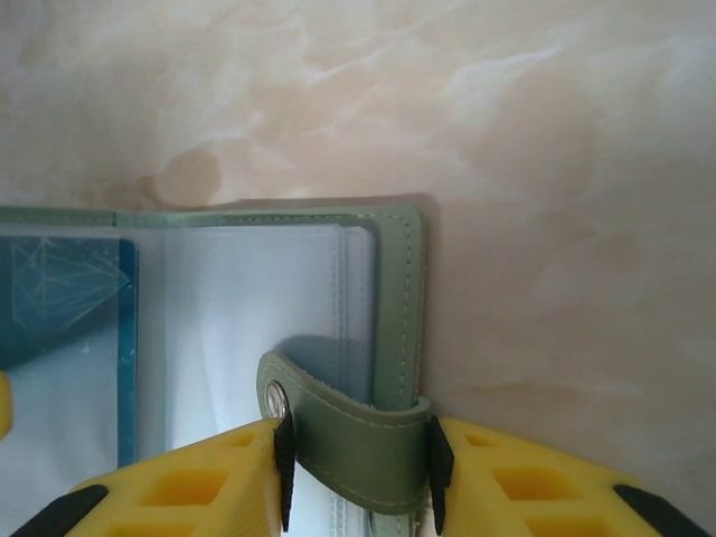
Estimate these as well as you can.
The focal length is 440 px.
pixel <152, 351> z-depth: 14.0cm
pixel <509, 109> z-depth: 8.7cm
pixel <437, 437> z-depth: 8.6cm
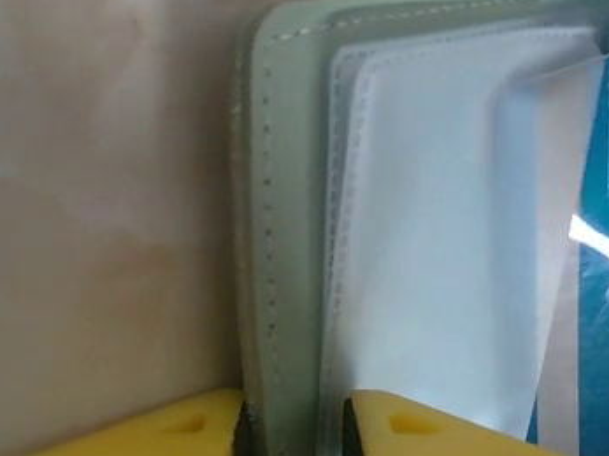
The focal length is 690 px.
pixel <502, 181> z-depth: 10.3cm
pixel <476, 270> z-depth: 10.6cm
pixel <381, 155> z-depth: 8.9cm
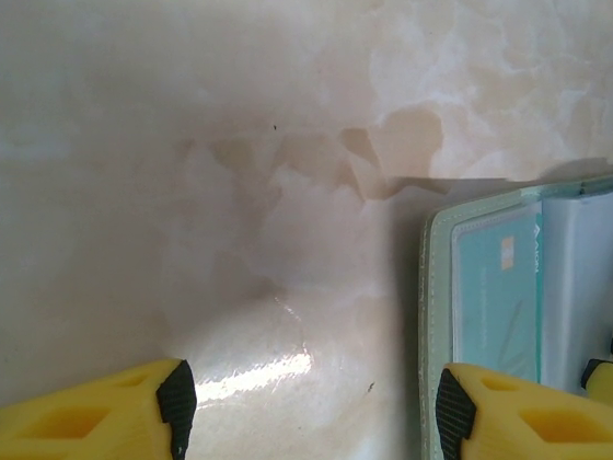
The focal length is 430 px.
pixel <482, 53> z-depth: 14.1cm
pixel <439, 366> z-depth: 13.0cm
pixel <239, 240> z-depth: 10.4cm
